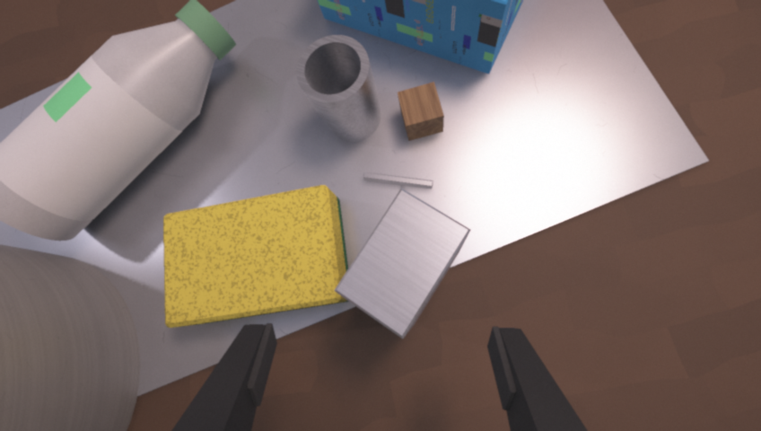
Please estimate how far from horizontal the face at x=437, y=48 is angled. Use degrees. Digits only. 90
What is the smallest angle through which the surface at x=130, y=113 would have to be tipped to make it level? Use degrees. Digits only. 53
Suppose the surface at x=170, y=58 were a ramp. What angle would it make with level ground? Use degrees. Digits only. 48
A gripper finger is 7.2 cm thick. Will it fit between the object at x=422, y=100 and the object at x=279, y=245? No.
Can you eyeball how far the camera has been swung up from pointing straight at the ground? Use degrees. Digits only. 14
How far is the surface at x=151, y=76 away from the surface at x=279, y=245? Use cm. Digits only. 10.6
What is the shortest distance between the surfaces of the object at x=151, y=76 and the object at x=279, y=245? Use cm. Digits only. 3.6
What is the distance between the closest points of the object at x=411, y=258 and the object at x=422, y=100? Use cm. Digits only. 4.7
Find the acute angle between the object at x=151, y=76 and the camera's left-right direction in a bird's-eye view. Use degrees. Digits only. 46
